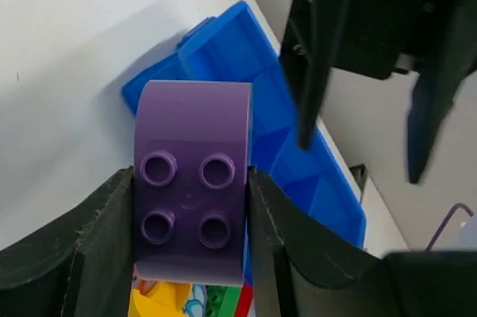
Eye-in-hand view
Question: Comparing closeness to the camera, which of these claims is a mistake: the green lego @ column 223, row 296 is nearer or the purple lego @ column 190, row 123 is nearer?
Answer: the green lego is nearer

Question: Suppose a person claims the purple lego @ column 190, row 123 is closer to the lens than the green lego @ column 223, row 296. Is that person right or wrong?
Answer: right

